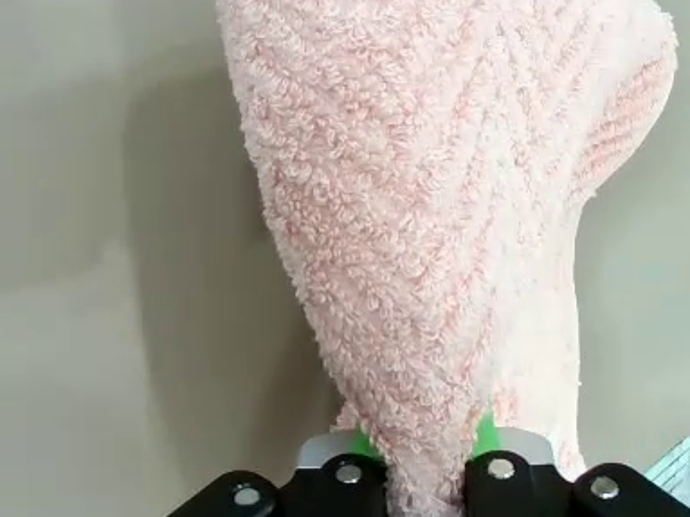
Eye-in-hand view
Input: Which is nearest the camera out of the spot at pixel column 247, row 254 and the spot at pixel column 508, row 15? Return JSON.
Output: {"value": "spot at pixel column 508, row 15"}
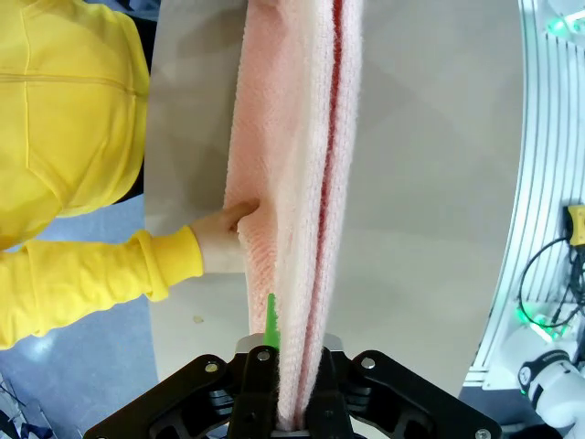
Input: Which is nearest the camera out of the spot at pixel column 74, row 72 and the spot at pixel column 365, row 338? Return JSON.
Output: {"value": "spot at pixel column 74, row 72"}
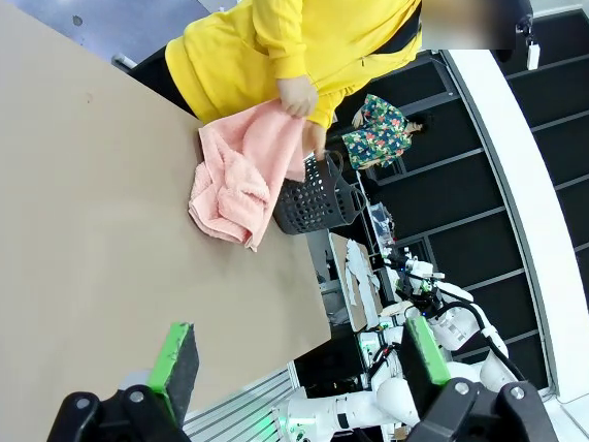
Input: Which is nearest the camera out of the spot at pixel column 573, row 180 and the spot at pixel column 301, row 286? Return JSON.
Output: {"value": "spot at pixel column 301, row 286"}
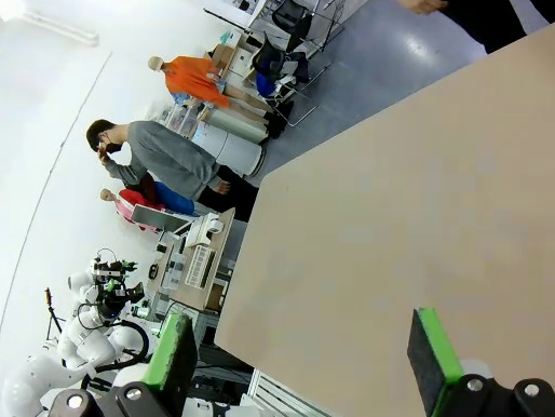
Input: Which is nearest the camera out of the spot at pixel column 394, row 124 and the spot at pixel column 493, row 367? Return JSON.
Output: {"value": "spot at pixel column 493, row 367"}
